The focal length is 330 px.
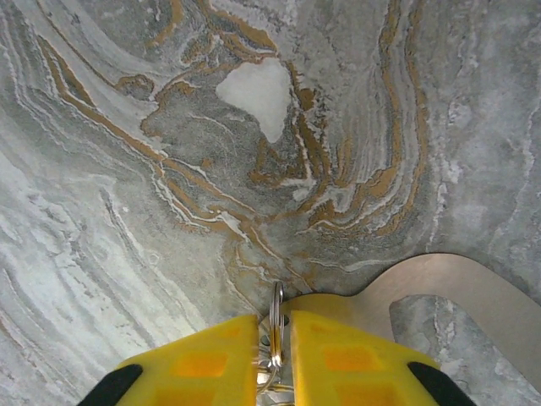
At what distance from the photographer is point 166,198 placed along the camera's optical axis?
97 millimetres

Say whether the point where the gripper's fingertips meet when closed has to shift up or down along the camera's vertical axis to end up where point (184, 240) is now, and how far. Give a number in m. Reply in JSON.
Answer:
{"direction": "up", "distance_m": 0.024}

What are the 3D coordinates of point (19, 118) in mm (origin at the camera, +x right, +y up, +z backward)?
(-72, 24, -93)

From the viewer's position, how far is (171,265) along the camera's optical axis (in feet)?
0.33

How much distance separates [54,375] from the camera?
0.11 m

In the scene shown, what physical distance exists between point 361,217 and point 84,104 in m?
0.08

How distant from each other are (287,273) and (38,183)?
79mm

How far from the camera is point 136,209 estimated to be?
98mm

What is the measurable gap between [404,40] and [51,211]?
111 millimetres

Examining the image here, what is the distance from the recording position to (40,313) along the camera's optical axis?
0.11 meters

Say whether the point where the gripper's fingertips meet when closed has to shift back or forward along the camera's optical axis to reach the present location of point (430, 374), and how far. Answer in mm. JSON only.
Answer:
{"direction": "back", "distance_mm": 34}

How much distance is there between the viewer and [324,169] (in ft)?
0.30

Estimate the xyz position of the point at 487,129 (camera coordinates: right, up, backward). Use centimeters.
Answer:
(5.8, 2.0, -8.8)

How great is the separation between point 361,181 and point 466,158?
0.095 feet

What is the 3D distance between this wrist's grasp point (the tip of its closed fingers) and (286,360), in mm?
21

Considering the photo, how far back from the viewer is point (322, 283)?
101 mm

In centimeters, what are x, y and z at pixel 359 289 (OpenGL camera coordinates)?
(2.7, -2.7, -10.1)

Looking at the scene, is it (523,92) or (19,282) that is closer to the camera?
(523,92)

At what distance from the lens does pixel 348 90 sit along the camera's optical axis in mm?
87

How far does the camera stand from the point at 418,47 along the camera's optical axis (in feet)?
0.28

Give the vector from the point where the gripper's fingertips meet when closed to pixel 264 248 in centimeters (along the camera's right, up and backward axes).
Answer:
(-0.3, 2.2, -0.6)

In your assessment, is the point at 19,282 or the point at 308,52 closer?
the point at 308,52

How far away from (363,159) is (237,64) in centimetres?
4.2

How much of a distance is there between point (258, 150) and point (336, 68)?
30mm
